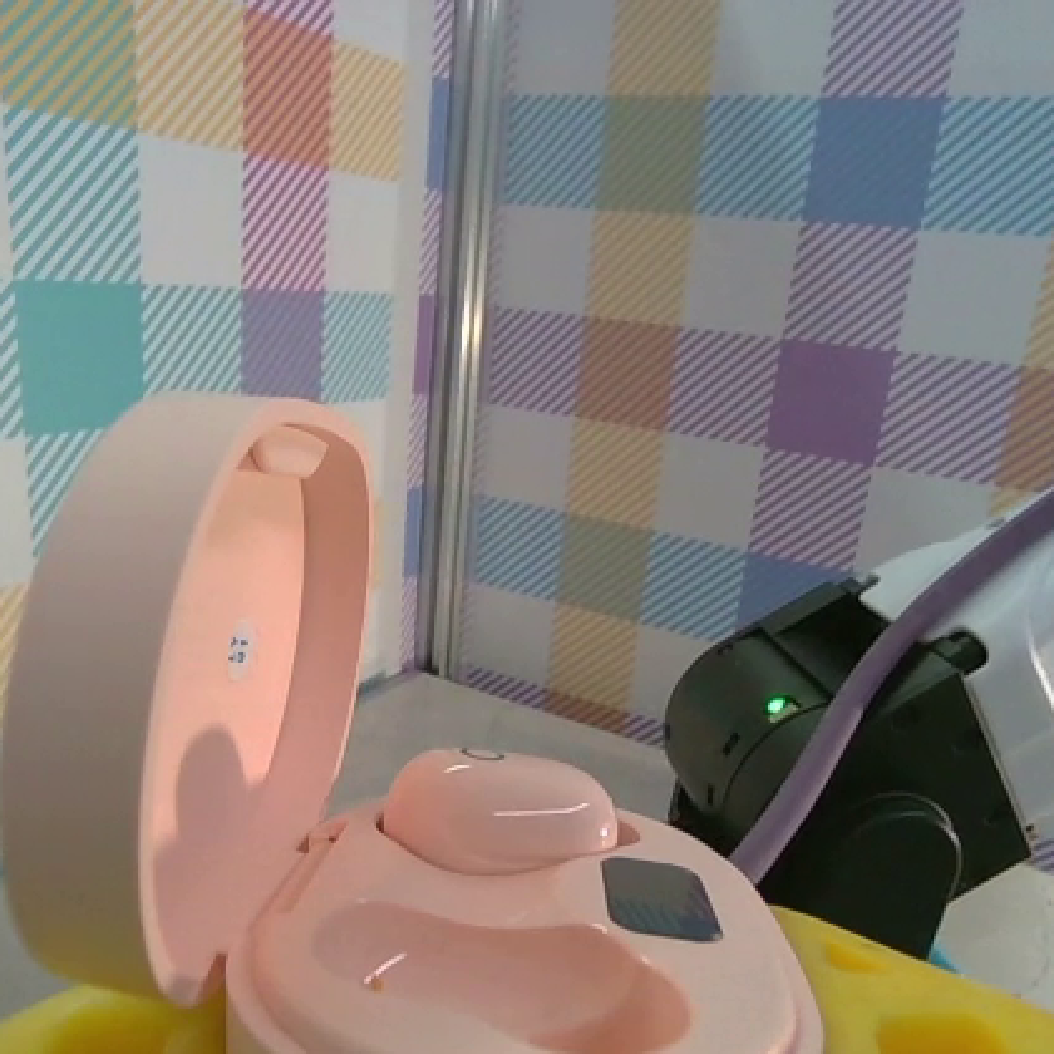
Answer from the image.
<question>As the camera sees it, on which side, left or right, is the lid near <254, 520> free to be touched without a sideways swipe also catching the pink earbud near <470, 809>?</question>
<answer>Left</answer>
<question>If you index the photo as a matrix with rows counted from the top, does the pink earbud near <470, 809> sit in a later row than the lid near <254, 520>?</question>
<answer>Yes</answer>
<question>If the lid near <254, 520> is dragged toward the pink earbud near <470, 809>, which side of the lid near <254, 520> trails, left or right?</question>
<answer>Left</answer>
